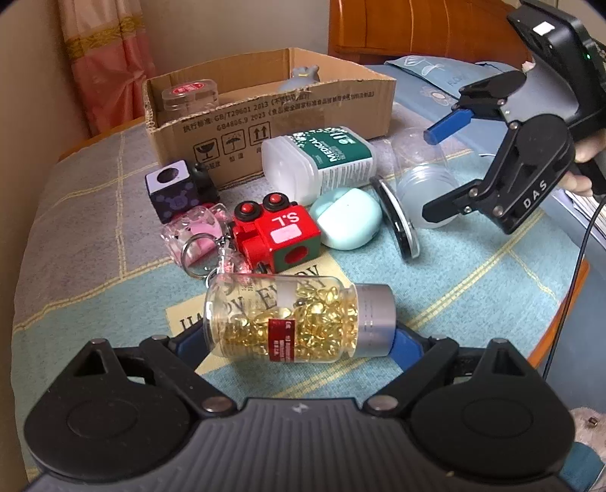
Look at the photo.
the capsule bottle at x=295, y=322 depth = 125 millimetres
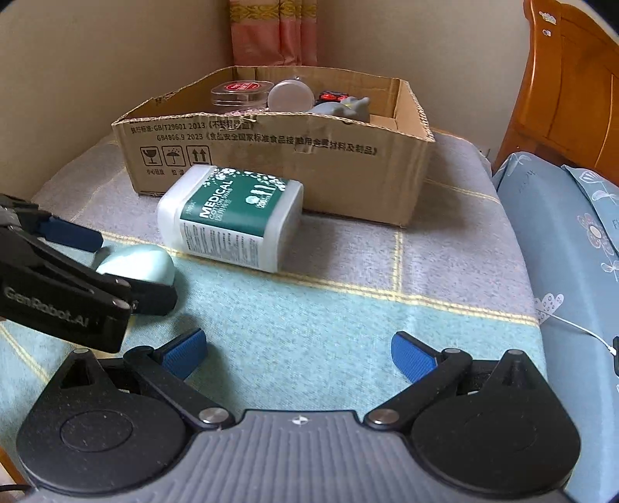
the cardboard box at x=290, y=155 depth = 183 millimetres
